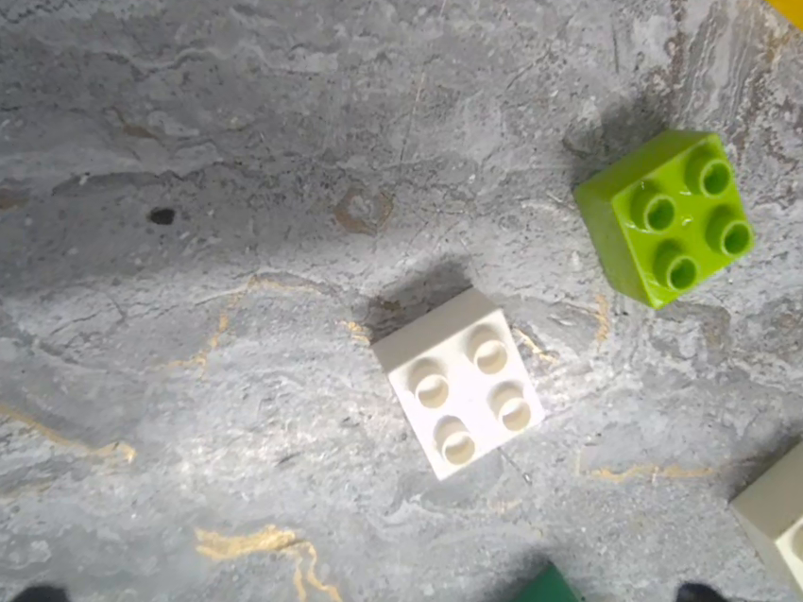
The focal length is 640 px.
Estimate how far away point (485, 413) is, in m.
0.159
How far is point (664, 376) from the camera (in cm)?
19.2
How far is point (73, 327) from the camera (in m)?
0.156
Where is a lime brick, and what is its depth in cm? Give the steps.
Location: (659, 207)
Endpoints: (629, 155), (706, 277)
Size in the image = √((706 - 629)² + (277 - 155)²) = 144 px
True size ≈ 3.5 cm
Distance from the camera = focal length · true size / size in the image = 640 · 3.5 / 144 = 15.6 cm
